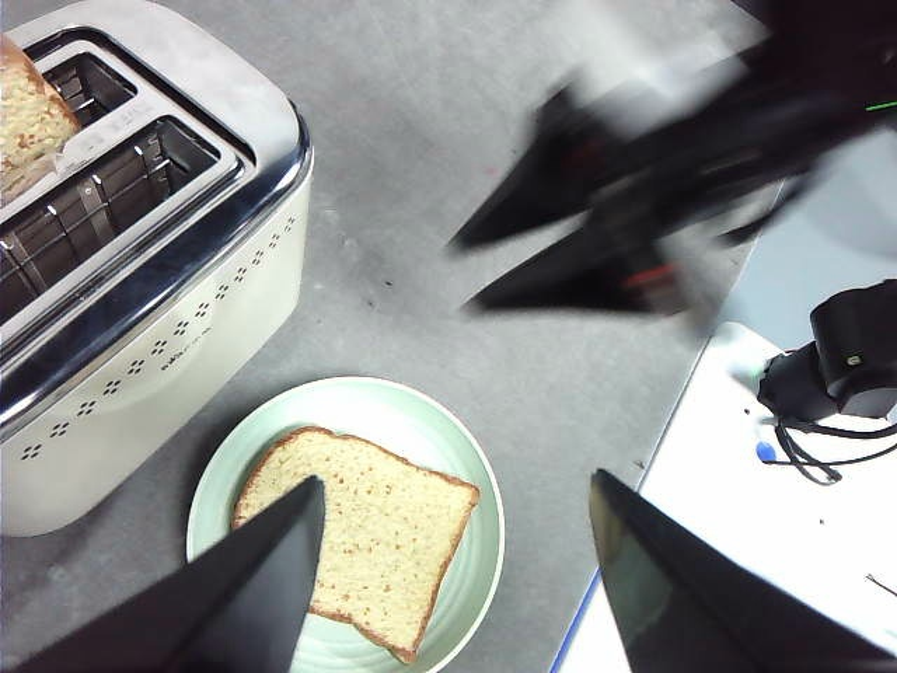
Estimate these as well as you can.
If one person said the bread located at (397, 515) is left of the toaster located at (150, 265) and another said the toaster located at (150, 265) is left of the bread located at (397, 515), which claim would be wrong, the first claim or the second claim?
the first claim

If this photo were mirrored left-to-right, would the bread located at (397, 515) then appear to the left of the toaster located at (150, 265)?
yes

If the picture loses rows of pixels from its top, does the toaster located at (150, 265) outlast the bread located at (397, 515)?
no

